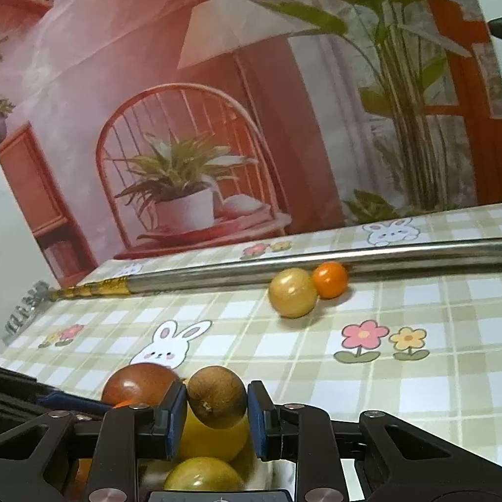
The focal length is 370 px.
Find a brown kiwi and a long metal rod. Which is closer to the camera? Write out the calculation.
Brown kiwi: pixel (215, 389), depth ≈ 13.3 cm
Long metal rod: pixel (494, 254), depth ≈ 27.2 cm
Compare the depths: 13.3 < 27.2
Closer to the camera: brown kiwi
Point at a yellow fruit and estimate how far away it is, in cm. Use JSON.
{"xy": [197, 473], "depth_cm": 17.7}
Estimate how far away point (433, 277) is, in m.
0.312
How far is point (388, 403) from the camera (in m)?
0.220
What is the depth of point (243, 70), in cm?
58.0
